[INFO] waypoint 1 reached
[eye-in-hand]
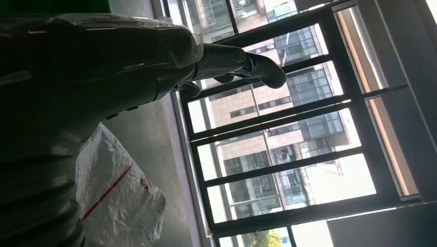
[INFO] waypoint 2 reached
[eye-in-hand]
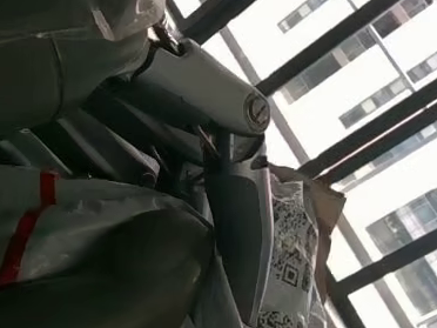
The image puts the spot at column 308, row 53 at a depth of 255 centimetres.
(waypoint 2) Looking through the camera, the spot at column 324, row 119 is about 255 centimetres away.
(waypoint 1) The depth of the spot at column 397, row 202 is 211 centimetres.
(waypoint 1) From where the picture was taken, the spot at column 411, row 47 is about 207 centimetres away.
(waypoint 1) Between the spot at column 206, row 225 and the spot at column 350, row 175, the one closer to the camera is the spot at column 350, row 175.
